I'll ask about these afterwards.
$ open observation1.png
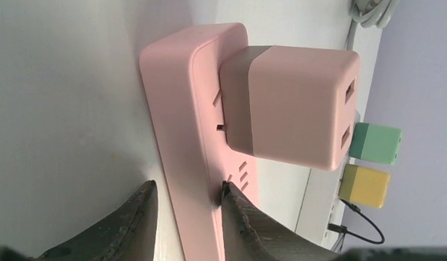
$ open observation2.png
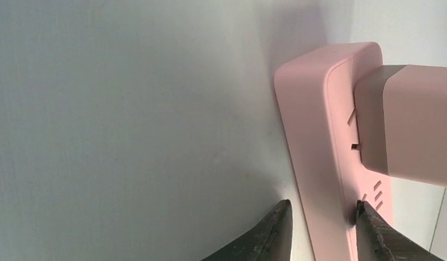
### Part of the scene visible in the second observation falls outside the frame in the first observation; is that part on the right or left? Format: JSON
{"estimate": "left"}

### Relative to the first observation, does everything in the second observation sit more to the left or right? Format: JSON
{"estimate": "right"}

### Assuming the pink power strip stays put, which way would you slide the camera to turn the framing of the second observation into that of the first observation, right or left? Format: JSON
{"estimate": "right"}

